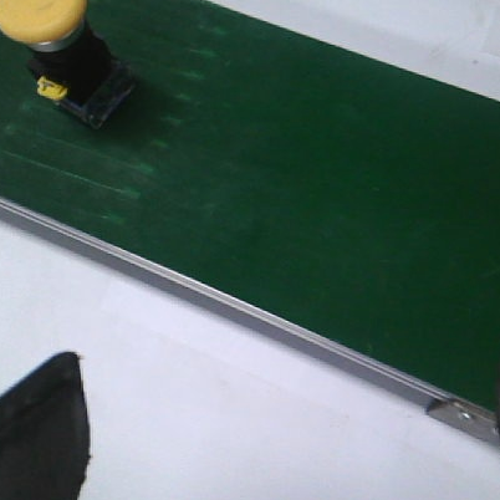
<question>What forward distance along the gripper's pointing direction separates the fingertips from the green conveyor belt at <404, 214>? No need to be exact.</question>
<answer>roughly 0.18m</answer>
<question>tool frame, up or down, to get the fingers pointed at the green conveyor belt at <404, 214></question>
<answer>down</answer>
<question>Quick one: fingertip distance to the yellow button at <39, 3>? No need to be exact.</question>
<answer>roughly 0.20m</answer>
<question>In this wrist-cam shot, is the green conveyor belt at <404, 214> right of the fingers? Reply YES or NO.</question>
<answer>YES</answer>
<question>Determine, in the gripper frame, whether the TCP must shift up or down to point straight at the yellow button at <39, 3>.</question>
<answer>up</answer>
